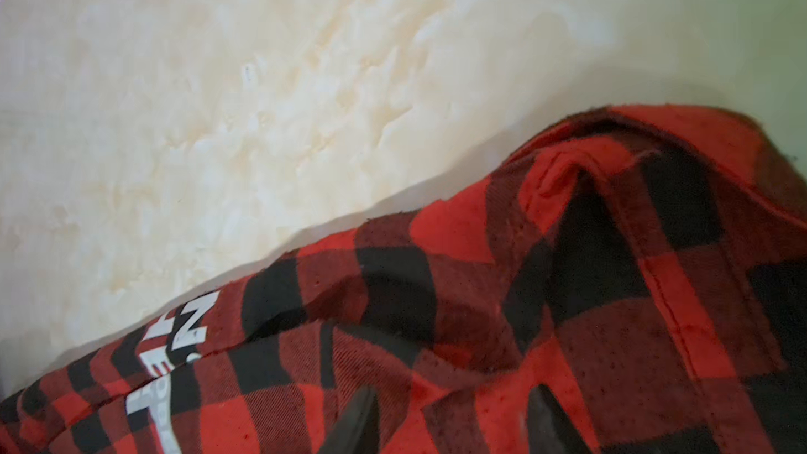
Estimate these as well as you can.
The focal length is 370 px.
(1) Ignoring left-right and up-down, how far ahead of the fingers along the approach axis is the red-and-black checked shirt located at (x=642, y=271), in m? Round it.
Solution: 0.04
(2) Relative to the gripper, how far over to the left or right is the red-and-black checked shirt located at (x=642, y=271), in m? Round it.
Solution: right by 0.07
